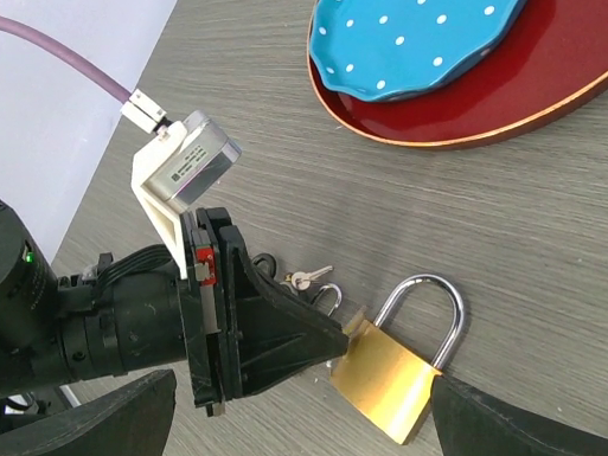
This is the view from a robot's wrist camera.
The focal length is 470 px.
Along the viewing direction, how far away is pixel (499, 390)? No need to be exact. Looks like 26 cm.
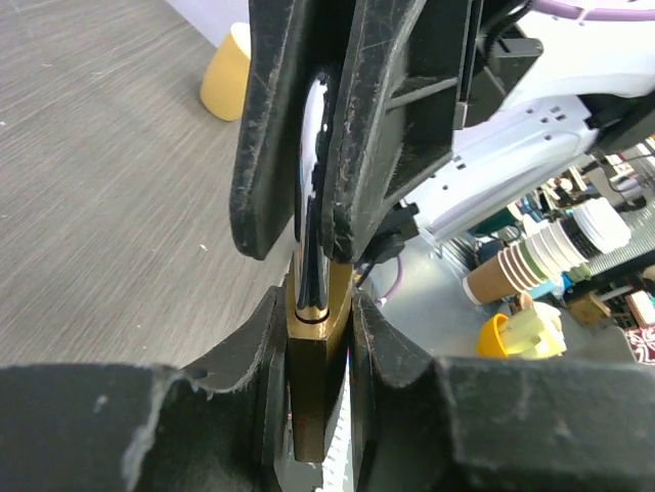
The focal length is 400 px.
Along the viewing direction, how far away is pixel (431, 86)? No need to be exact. Looks like 11 cm.
